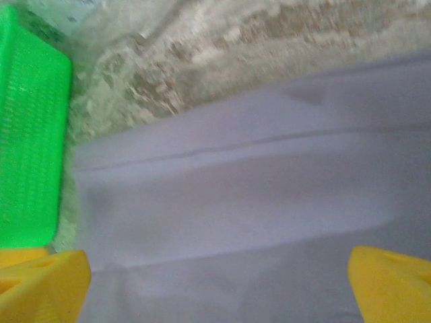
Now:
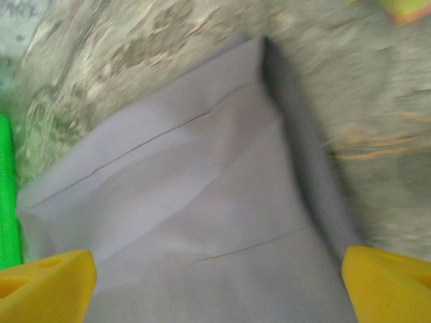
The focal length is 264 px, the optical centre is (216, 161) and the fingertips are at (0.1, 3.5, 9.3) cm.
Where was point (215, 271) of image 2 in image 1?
out of view
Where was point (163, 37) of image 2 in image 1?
[346, 11]
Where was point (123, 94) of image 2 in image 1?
[254, 70]
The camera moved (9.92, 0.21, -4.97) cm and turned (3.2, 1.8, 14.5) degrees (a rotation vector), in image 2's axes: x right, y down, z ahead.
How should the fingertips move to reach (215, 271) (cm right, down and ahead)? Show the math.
Same point in image 1: out of view, so can't triangulate
Estimated depth ≈ 18.4 cm
Right of the camera = (x - centre x) · depth / focal length = (215 - 216) · 18.4 / 264 = -0.1 cm
Down from the camera = (y - centre y) · depth / focal length = (271 - 161) · 18.4 / 264 = 7.7 cm
Offset = (right, down, depth) - fingertips = (-0.1, 7.7, 18.4) - (0.1, 3.5, 9.3) = (-0.2, 4.2, 9.1) cm
Is that point where the fingertips would close? no
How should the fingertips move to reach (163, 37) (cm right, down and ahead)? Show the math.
Same point in image 1: (346, 11)
Lens distortion: small
With the camera's turn undone = (346, 11) rotated by (-3.2, -1.8, -14.5) degrees = (294, 6)
Parallax in x = 294 - 163 = 131 px
Pixels from centre = 294 - 216 = 78 px
Depth = (focal length · move right - pixels from centre · move ahead) / parallax = (264 · 9.92 - 78 · (-4.97)) / 131 = (2618.88 - (-387.66)) / 131 = 3006.54 / 131 = 23.0 cm
Right of the camera ≈ -4.6 cm
Down from the camera ≈ -11.0 cm
Offset = (right, down, depth) - fingertips = (-4.6, -11.0, 23.0) - (0.1, 3.5, 9.3) = (-4.7, -14.5, 13.7) cm
Is that point where the fingertips would close? no
